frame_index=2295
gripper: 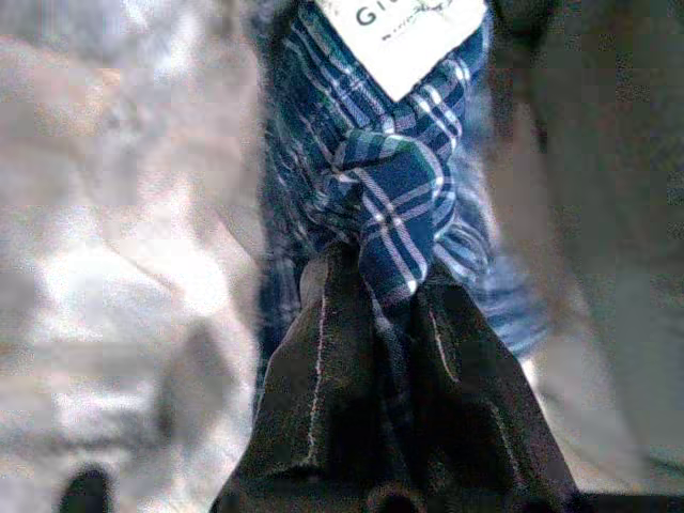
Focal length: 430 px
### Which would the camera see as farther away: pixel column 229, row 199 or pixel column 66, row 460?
pixel column 229, row 199

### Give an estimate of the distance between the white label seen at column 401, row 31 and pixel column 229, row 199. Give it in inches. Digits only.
28.1

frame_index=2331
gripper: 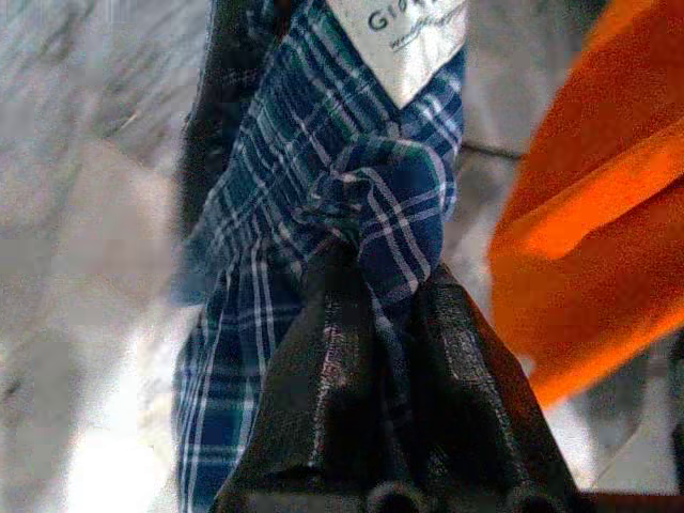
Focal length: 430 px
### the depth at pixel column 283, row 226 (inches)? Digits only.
4.6

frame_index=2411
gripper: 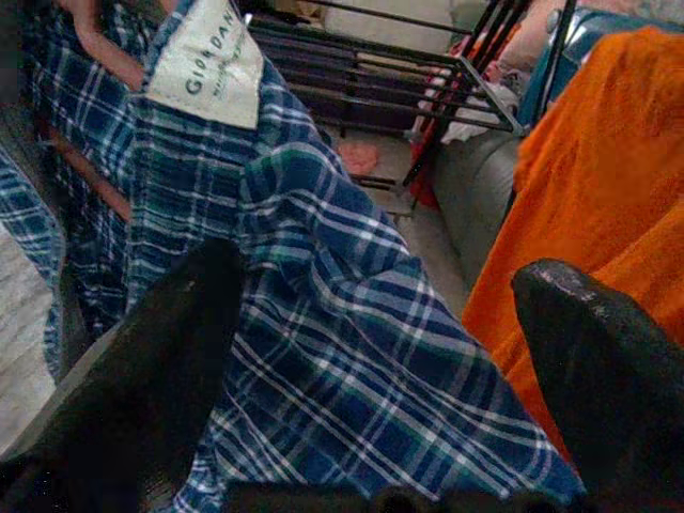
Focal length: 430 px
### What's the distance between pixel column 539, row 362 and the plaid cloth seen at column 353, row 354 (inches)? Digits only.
1.8

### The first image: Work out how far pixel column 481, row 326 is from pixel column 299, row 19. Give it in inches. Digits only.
3.1

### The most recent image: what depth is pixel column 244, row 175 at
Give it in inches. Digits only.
4.4

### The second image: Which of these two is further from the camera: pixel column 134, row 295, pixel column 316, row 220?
pixel column 134, row 295

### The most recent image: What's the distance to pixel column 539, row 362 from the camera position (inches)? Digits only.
3.7

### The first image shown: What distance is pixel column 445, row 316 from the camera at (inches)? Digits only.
2.6

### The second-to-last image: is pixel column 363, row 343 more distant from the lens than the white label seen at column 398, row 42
No

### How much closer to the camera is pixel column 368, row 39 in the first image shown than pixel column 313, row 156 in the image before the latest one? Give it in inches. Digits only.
0.8

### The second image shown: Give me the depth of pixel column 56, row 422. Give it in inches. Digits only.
25.0

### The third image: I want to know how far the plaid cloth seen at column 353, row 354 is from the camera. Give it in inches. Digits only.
4.7

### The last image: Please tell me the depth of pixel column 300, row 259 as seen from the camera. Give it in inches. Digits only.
4.6

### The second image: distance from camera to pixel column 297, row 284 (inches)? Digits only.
4.2

